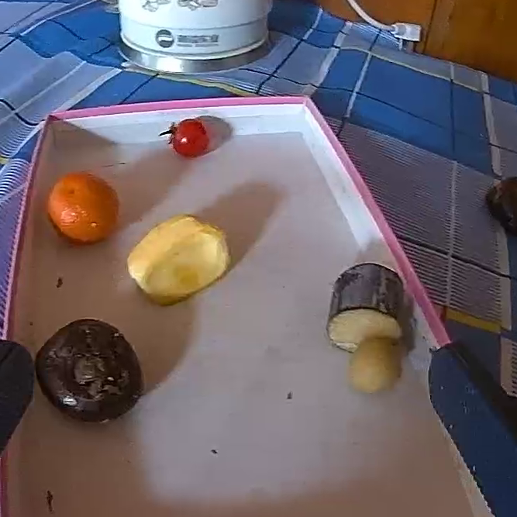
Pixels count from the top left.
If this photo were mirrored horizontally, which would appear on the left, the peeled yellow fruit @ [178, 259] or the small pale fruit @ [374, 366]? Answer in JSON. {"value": "the small pale fruit"}
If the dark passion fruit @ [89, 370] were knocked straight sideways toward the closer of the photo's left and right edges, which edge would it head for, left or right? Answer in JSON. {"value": "left"}
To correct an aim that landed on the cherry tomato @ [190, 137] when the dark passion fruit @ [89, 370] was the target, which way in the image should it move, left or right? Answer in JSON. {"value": "left"}
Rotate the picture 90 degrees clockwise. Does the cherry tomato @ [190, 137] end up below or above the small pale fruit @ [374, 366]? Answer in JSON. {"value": "above"}
